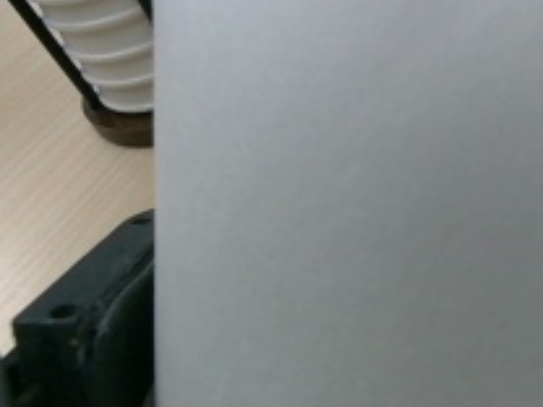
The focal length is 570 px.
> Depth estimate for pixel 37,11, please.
Pixel 37,11 sits about 269 millimeters away.
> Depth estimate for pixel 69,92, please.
Pixel 69,92 sits about 357 millimeters away.
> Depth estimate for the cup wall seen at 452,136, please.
The cup wall seen at 452,136 sits about 51 millimeters away.
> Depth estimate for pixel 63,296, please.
Pixel 63,296 sits about 79 millimeters away.
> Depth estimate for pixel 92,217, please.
Pixel 92,217 sits about 271 millimeters away.
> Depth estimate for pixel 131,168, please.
Pixel 131,168 sits about 286 millimeters away.
